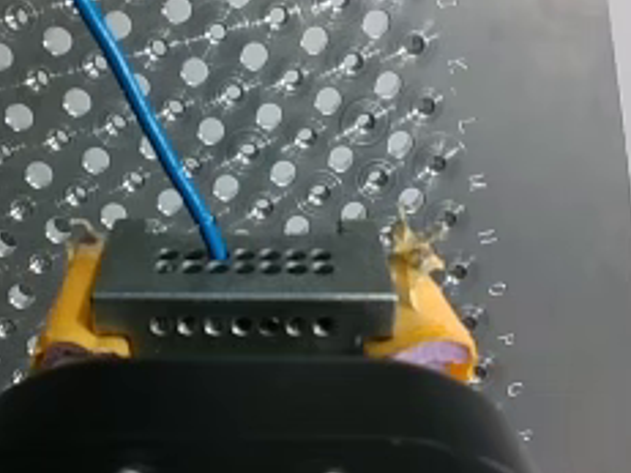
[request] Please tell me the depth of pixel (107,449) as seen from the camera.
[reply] 7.7 cm
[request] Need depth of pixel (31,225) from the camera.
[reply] 27.3 cm
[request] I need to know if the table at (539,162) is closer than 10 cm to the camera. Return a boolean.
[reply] false
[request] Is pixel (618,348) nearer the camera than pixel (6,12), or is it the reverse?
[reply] pixel (6,12)
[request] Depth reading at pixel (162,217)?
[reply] 27.7 cm
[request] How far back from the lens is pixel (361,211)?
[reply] 28.2 cm
